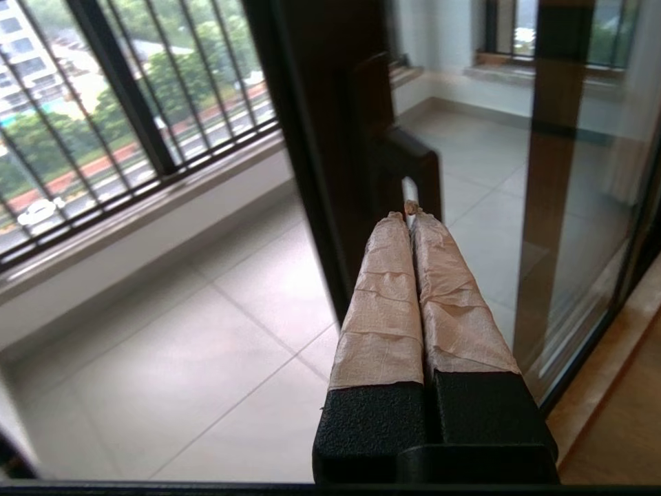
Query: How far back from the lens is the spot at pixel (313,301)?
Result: I'd estimate 70.9 in.
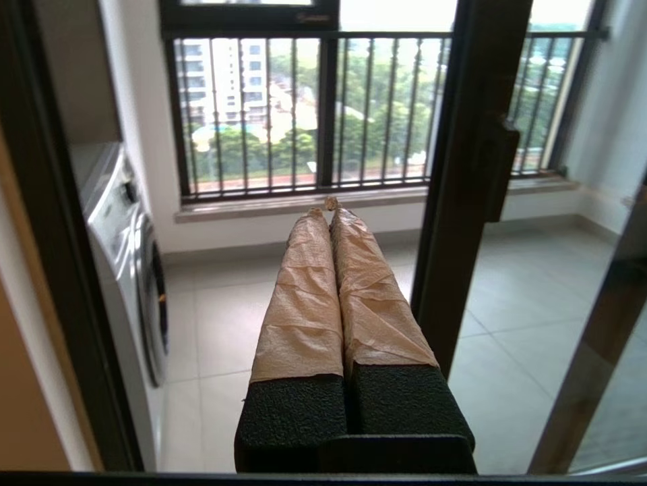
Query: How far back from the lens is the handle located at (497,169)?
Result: I'd estimate 22.0 in.
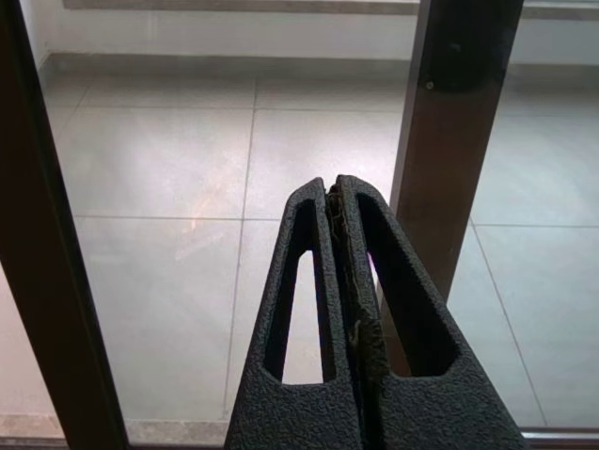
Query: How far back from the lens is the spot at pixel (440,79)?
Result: I'd estimate 23.0 in.
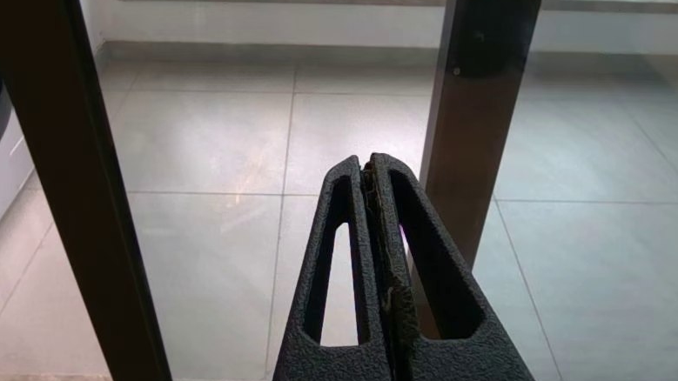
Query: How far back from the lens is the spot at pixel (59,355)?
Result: I'd estimate 44.8 in.
